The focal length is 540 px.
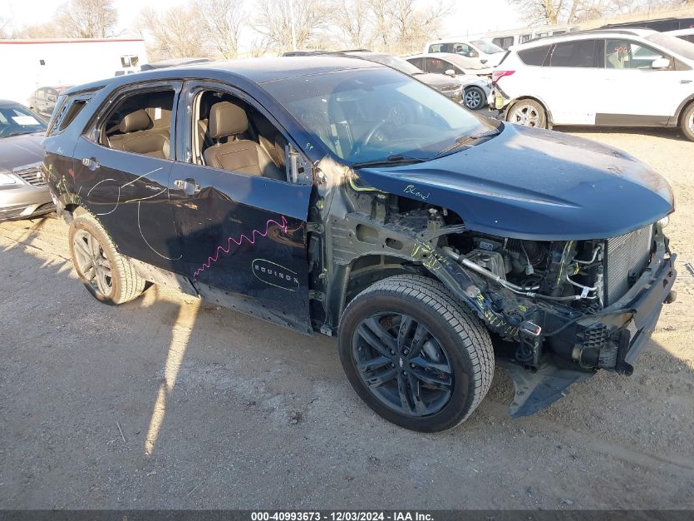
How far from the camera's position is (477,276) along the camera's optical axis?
8.78 ft

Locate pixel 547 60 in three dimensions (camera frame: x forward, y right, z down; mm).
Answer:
(9844, 3633, -3626)

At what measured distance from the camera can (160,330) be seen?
4384 mm

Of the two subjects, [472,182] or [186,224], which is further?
[186,224]

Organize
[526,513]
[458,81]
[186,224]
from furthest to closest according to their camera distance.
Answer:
1. [458,81]
2. [186,224]
3. [526,513]

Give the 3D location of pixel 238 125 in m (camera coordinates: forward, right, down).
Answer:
(3.83, -0.77, -0.95)

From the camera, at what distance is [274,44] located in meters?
42.1

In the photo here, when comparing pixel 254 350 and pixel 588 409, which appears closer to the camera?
pixel 588 409

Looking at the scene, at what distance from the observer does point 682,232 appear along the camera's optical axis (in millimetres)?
5248

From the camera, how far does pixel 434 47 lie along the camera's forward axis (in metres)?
18.7

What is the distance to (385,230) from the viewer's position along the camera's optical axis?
2.81 m

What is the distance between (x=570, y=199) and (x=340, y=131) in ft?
4.59

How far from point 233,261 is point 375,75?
175 centimetres

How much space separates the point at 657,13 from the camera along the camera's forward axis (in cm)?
3417

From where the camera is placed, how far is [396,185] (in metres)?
2.78

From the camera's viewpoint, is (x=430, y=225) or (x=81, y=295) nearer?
(x=430, y=225)

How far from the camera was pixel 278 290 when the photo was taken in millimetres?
3327

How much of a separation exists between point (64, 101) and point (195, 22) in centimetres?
4604

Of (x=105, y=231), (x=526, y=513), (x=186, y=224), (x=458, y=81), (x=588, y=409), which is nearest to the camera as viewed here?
(x=526, y=513)

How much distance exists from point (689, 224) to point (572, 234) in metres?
3.89

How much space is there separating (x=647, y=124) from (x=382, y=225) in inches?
317

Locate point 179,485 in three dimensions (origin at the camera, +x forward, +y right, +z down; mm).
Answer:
(2781, -862, 1154)

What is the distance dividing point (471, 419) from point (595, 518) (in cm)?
83
